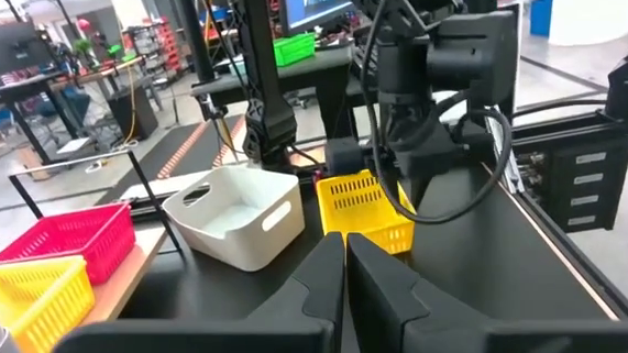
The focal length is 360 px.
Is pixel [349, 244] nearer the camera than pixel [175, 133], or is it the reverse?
pixel [349, 244]
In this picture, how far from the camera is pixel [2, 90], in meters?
3.404 m
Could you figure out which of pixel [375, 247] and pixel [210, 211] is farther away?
pixel [210, 211]
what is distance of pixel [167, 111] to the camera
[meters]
4.704 m
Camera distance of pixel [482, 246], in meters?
0.436 m
